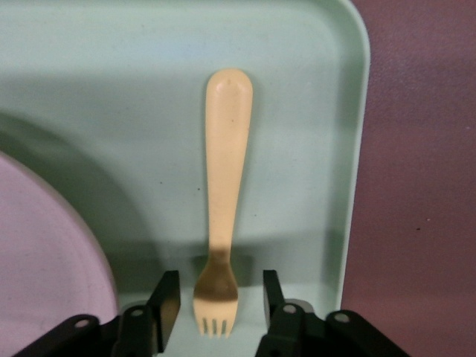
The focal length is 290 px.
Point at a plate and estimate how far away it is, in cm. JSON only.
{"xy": [55, 273], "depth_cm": 15.7}
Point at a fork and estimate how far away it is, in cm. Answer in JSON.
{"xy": [228, 88], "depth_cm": 12.8}
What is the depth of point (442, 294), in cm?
18.2
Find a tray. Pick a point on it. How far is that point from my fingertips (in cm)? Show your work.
Where the fingertips would meet: at (220, 284), depth ≈ 16.4 cm
Tray: at (103, 78), depth ≈ 13.3 cm
Forward = object depth − fingertip depth = 13.3 − 16.4 = -3.1 cm
Right of the fingertips ≈ -5.3 cm
Down from the fingertips ≈ -10.7 cm
Total distance = √(forward² + right² + down²) = √((-3.1)² + (-5.3)² + (-10.7)²) = 12.3 cm
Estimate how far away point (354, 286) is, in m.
0.177
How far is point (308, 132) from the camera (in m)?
0.144
